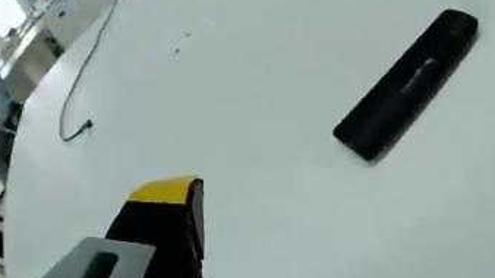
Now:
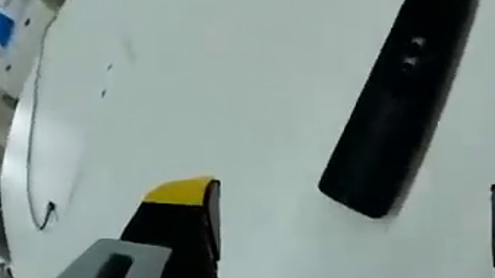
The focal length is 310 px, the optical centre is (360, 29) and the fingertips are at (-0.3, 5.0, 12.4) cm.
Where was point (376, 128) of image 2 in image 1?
[383, 106]
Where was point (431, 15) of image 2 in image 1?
[439, 45]
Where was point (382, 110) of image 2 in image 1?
[390, 96]
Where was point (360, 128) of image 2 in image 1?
[372, 104]
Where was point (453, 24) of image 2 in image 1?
[451, 53]
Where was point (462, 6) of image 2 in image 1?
[461, 44]
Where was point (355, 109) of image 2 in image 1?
[371, 90]
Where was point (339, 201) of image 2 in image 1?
[345, 144]
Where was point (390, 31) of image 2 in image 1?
[409, 50]
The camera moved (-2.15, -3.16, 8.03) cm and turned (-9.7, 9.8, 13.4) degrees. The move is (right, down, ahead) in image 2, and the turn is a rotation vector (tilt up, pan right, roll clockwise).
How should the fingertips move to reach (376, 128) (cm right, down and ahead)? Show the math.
In image 1: (383, 106)
Lens distortion: small
Corrected for the turn = (383, 106) rotated by (9.7, -9.8, -13.4) degrees = (341, 51)
Disparity in y = 51 − 128 = -77 px
Pixels from centre = 51 − 29 = 22 px
Depth = (focal length × move down − pixels from centre × move ahead) / disparity = (310 × (-3.16) − 22 × 8.03) / (-77) = (-979.6 − 176.66) / (-77) = -1156.26 / (-77) = 15.0 cm
Right of the camera ≈ 0.8 cm
Down from the camera ≈ 5.0 cm
From the fingertips = (right, down, depth) − fingertips = (0.8, 5.0, 15.0) − (-0.3, 5.0, 12.4) = (1.1, 0.0, 2.6) cm
Would the fingertips close on that exact spot? no
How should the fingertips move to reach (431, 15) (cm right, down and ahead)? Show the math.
In image 1: (439, 45)
Lens distortion: small
Corrected for the turn = (439, 45) rotated by (9.7, -9.8, -13.4) degrees = (381, -19)
Disparity in x = 381 − 431 = -50 px
Pixels from centre = 381 − 360 = 21 px
Depth = (focal length × move right − pixels from centre × move ahead) / disparity = (310 × (-2.15) − 21 × 8.03) / (-50) = (-666.5 − 168.63) / (-50) = -835.13 / (-50) = 16.7 cm
Right of the camera = (x − centre x) × depth / focal length = (431 − 360) × 16.7 / 310 = 3.8 cm
Down from the camera = (y − centre y) × depth / focal length = (15 − 29) × 16.7 / 310 = -0.8 cm
From the fingertips = (right, down, depth) − fingertips = (3.8, -0.8, 16.7) − (-0.3, 5.0, 12.4) = (4.1, -5.8, 4.3) cm
Would the fingertips close on that exact spot? no
